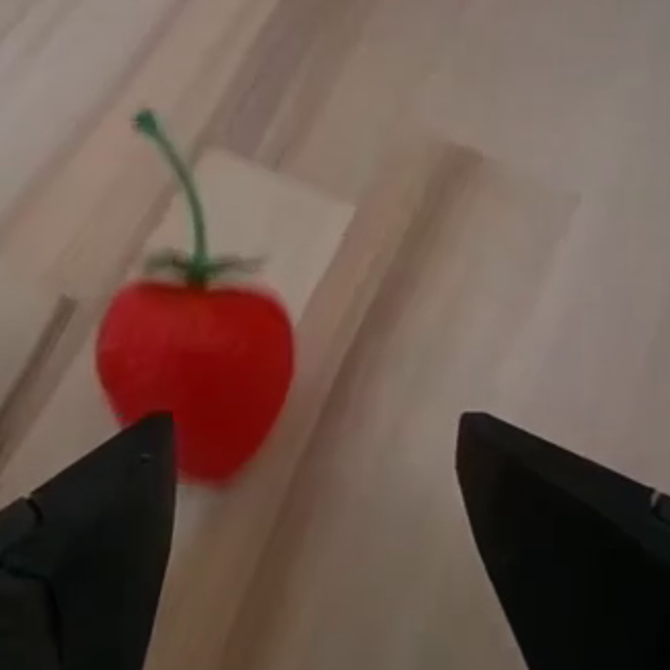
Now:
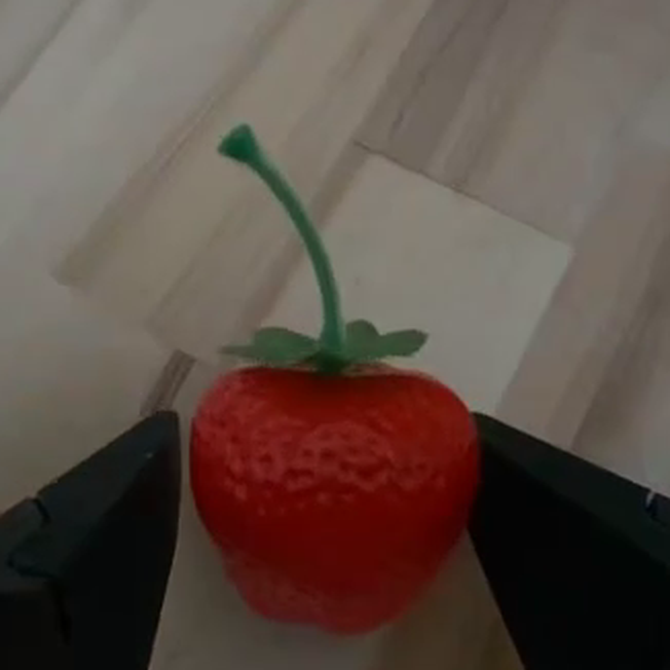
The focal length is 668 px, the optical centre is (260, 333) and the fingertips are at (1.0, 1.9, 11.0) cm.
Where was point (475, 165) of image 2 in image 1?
[288, 149]
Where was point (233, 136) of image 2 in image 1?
[140, 115]
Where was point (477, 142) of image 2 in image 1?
[290, 133]
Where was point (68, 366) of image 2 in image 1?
out of view
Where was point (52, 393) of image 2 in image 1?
out of view
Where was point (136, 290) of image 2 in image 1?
[36, 254]
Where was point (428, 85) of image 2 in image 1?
[256, 92]
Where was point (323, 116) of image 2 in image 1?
[179, 117]
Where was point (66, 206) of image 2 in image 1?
out of view
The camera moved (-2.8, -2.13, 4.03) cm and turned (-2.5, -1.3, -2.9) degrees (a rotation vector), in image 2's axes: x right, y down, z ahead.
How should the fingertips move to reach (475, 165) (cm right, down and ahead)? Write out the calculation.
In image 1: (288, 149)
Lens distortion: small
Without the rotation = (288, 149) rotated by (2.5, 1.3, 2.9) degrees = (314, 119)
Shift in x = 314 − 475 = -161 px
Pixels from centre = 314 − 260 = 54 px
Depth = (focal length × move right − pixels from centre × move ahead) ÷ shift = (668 × (-2.8) − 54 × 4.03) ÷ (-161) = (-1870.4 − 217.62) ÷ (-161) = -2088.02 ÷ (-161) = 13.0 cm
Right of the camera = (x − centre x) × depth ÷ focal length = (475 − 260) × 13.0 ÷ 668 = 4.2 cm
Down from the camera = (y − centre y) × depth ÷ focal length = (165 − 333) × 13.0 ÷ 668 = -3.3 cm
From the fingertips = (right, down, depth) − fingertips = (4.2, -3.3, 13.0) − (1.0, 1.9, 11.0) = (3.2, -5.2, 2.0) cm
Between the fingers? no
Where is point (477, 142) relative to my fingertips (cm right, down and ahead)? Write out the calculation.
In image 1: (290, 133)
Lens distortion: small
Without the rotation = (290, 133) rotated by (2.5, 1.3, 2.9) degrees = (317, 103)
Shift in x = 317 − 477 = -160 px
Pixels from centre = 317 − 260 = 57 px
Depth = (focal length × move right − pixels from centre × move ahead) ÷ shift = (668 × (-2.8) − 57 × 4.03) ÷ (-160) = (-1870.4 − 229.71) ÷ (-160) = -2100.11 ÷ (-160) = 13.1 cm
Right of the camera = (x − centre x) × depth ÷ focal length = (477 − 260) × 13.1 ÷ 668 = 4.3 cm
Down from the camera = (y − centre y) × depth ÷ focal length = (142 − 333) × 13.1 ÷ 668 = -3.7 cm
From the fingertips = (right, down, depth) − fingertips = (4.3, -3.7, 13.1) − (1.0, 1.9, 11.0) = (3.3, -5.6, 2.1) cm
Between the fingers? no
